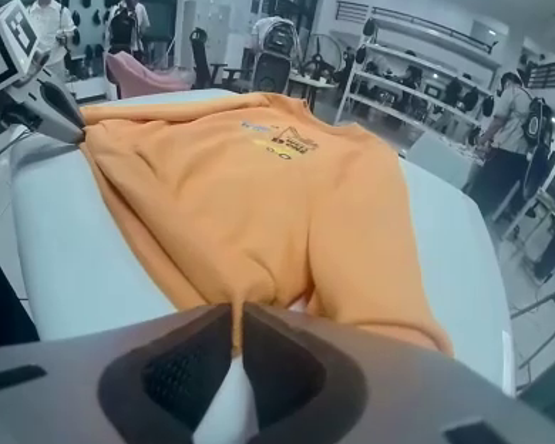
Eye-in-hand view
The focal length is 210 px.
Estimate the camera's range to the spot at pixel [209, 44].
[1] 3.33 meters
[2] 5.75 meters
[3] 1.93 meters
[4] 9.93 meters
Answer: 1
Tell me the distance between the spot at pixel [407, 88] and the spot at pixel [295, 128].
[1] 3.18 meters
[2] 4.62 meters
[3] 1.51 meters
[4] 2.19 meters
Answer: 1
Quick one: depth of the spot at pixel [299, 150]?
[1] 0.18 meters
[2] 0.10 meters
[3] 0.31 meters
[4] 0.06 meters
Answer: 3
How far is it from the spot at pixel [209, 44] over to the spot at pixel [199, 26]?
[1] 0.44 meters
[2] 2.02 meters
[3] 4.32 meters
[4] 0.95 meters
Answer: 1
